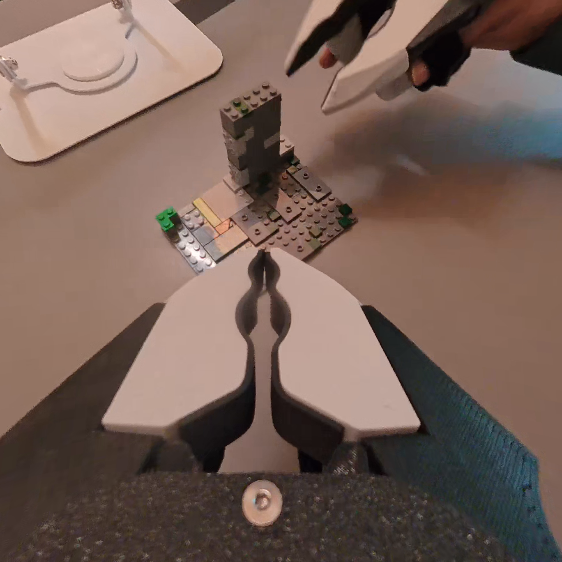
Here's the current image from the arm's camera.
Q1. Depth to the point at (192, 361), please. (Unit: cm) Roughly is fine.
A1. 8 cm.

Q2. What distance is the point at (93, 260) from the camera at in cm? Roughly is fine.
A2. 25 cm.

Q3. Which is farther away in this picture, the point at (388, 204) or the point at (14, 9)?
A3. The point at (14, 9).

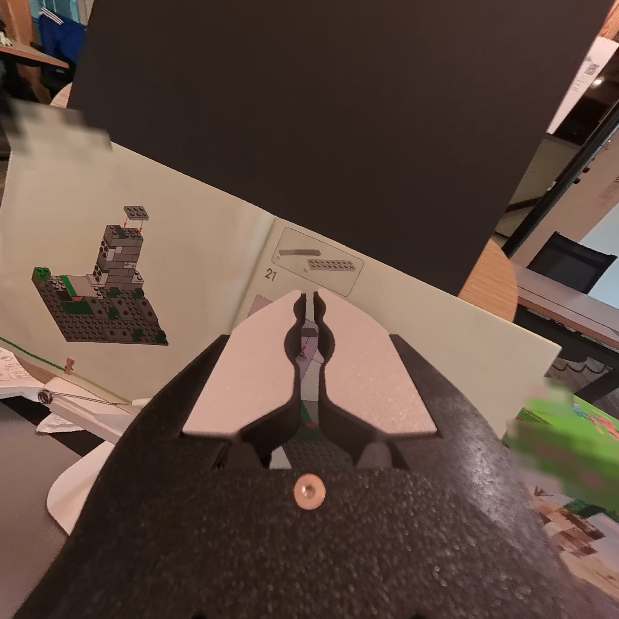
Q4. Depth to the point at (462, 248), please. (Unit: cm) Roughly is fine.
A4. 15 cm.

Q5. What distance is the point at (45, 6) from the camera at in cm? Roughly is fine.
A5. 408 cm.

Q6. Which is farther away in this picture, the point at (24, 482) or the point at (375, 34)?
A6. The point at (24, 482).

